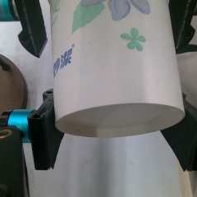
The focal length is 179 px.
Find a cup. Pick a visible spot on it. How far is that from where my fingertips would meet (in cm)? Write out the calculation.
Where the fingertips would meet: at (111, 110), depth ≈ 11.4 cm
Cup: at (115, 82), depth ≈ 5.4 cm
Ahead = object depth - fingertip depth = 5.4 - 11.4 = -6.0 cm
Right of the fingertips ≈ -0.4 cm
Down from the fingertips ≈ -1.2 cm
Straight-line distance = √(ahead² + right² + down²) = √((-6.0)² + (-0.4)² + (-1.2)²) = 6.1 cm
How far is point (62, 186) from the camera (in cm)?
16.5
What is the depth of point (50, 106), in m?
0.082
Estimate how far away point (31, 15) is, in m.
0.092
